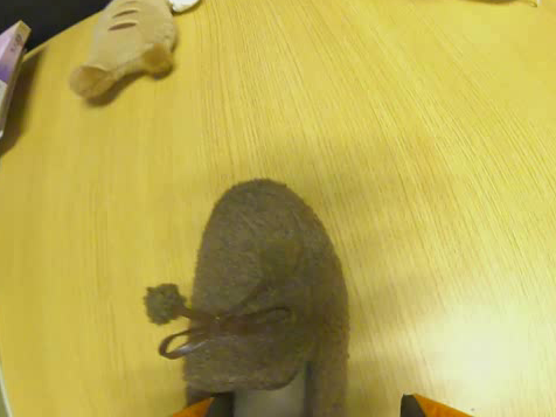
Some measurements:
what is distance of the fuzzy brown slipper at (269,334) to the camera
16.1 centimeters.
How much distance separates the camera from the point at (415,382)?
19.1 centimeters.
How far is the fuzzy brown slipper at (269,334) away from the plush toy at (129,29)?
38.2 centimeters.
